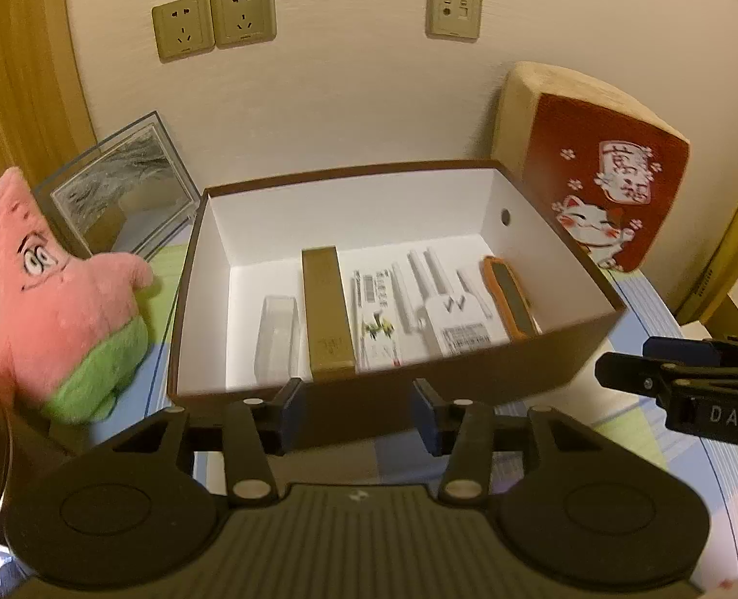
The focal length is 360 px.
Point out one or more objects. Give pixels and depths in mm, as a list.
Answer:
- brown box [465, 387]: 246 mm
- gold box [325, 310]: 304 mm

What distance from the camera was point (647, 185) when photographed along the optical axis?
0.332 metres

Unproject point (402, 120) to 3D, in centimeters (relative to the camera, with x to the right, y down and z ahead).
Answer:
(5.3, -27.7, 51.0)

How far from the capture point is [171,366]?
196mm

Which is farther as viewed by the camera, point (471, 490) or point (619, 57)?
point (619, 57)

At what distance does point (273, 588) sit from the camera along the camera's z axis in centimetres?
3.7

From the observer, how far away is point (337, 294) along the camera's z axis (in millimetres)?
317

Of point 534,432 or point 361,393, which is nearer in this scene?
point 534,432

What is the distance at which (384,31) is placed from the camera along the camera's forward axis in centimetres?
40.1

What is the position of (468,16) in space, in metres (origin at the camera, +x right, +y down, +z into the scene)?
(0.148, -0.409, 0.387)

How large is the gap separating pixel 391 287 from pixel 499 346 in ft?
0.567

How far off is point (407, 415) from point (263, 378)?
0.118 m

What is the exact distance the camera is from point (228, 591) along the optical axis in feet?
0.115

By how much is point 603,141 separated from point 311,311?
367 mm

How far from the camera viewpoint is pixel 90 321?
231mm

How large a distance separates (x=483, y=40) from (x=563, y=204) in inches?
11.15

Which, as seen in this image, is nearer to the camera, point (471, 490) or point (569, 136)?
point (471, 490)

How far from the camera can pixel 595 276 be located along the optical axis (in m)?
0.268
